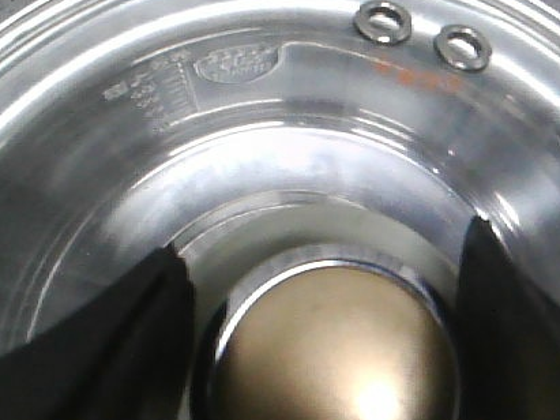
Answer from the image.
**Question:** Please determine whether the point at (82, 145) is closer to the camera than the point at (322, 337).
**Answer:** Nope.

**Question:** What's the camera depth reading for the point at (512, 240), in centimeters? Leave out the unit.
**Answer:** 18.8

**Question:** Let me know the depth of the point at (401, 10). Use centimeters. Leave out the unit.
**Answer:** 17.8

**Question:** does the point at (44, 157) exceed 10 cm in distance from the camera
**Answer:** Yep.

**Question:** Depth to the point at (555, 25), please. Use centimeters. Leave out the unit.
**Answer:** 18.5

